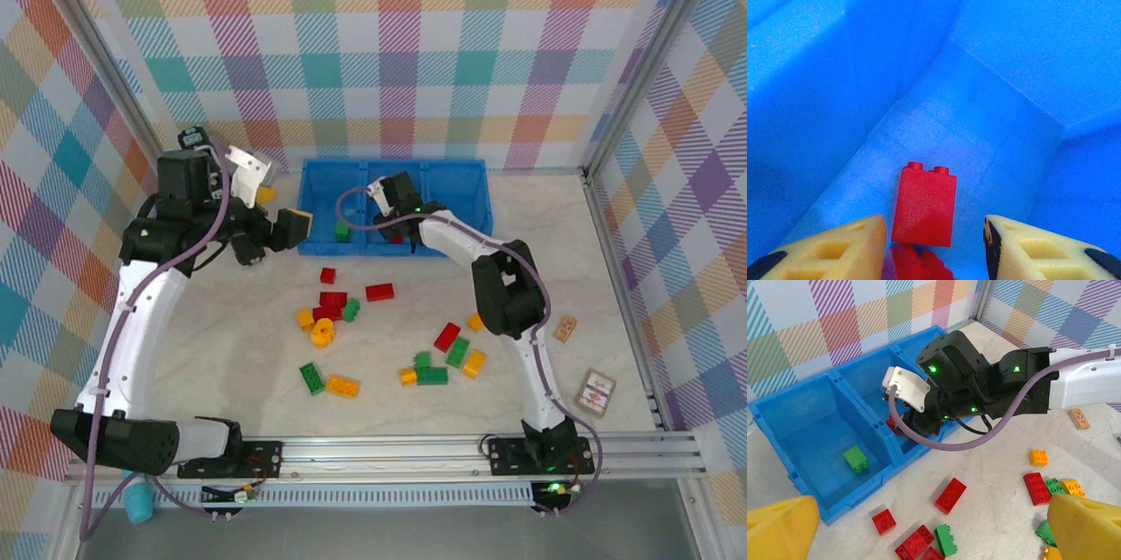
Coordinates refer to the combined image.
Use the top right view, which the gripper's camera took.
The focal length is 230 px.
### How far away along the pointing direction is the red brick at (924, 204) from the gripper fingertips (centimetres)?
2.7

